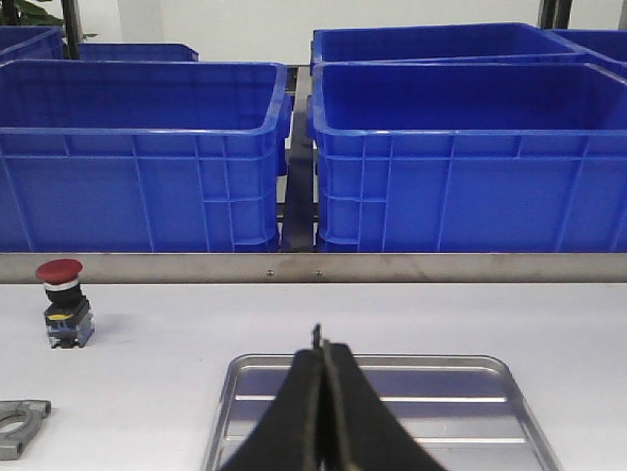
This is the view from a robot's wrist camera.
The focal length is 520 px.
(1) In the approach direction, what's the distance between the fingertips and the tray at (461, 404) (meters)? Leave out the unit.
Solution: 0.237
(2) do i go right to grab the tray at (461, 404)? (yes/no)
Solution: Yes.
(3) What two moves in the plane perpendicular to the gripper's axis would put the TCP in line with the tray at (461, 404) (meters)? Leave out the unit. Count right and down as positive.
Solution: [0.113, 0.188]
